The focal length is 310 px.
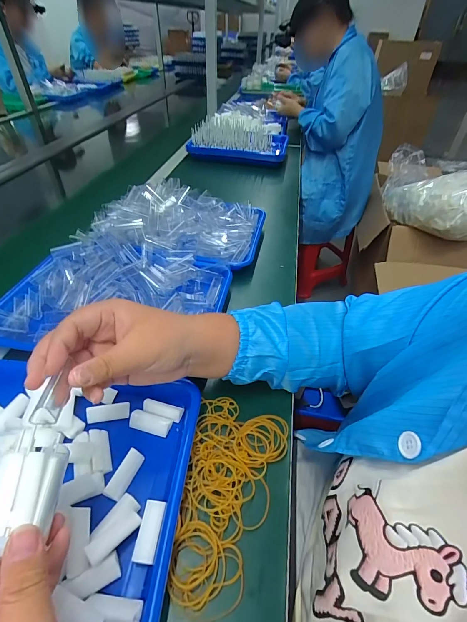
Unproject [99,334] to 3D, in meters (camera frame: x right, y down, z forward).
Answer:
(-0.123, 0.021, 0.285)

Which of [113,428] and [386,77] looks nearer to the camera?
[113,428]

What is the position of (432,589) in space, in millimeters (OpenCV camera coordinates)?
(127, 178, 197)

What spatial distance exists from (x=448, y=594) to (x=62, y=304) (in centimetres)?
52.4

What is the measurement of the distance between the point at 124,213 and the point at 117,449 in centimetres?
41.1

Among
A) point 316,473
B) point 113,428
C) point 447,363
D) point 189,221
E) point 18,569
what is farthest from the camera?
point 189,221

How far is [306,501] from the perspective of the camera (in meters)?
0.424

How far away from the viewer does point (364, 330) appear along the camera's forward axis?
1.164 feet

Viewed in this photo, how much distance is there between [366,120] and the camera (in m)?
1.107

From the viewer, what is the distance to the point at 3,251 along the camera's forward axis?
1935mm

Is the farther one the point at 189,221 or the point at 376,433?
the point at 189,221

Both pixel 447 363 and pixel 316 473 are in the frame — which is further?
pixel 316 473

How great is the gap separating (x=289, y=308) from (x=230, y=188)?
78.1 centimetres

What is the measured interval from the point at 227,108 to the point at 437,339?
146.0cm

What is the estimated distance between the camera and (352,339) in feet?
1.196

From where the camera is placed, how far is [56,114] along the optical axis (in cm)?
160.4

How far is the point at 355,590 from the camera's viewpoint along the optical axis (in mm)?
220

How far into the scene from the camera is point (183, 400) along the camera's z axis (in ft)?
1.231

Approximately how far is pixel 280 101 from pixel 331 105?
0.917 feet

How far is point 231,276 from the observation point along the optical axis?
542 mm

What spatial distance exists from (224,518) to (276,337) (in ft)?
0.610

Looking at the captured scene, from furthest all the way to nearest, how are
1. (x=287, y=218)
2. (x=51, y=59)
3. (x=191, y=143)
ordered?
(x=51, y=59)
(x=191, y=143)
(x=287, y=218)

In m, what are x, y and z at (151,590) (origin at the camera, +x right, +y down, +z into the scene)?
(-0.065, 0.222, 0.245)
